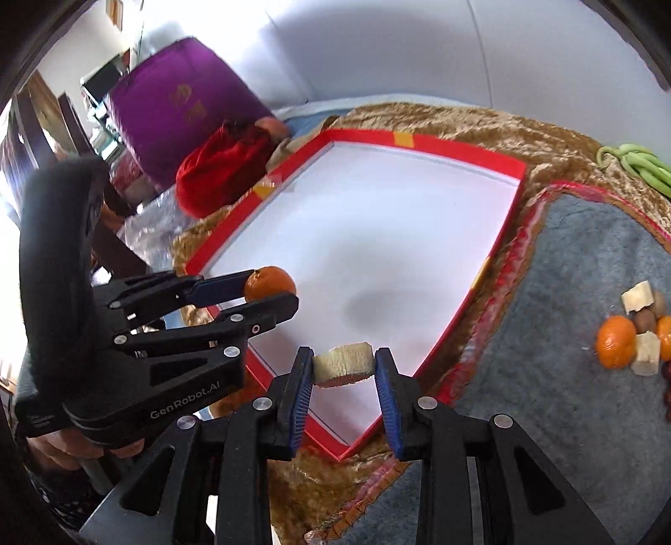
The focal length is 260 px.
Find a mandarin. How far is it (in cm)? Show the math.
Position in the image: (270, 283)
Opposite edges: (244, 286), (292, 279)
Apparent size = √((292 - 244)² + (286 - 279)²) = 49 px
Real size ≈ 3.2 cm
Depth = focal length × real size / apparent size = 260 × 3.2 / 49 = 17.0 cm
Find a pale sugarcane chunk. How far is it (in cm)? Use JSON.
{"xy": [344, 362], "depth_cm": 10.7}
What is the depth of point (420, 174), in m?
0.229
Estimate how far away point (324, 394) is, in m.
0.163
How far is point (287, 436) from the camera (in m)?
0.067
